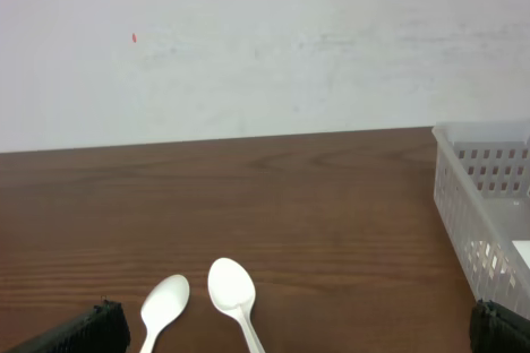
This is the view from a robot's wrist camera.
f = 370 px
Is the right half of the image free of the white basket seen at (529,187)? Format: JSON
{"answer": "no"}
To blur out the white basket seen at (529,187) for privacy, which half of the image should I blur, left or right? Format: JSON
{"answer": "right"}
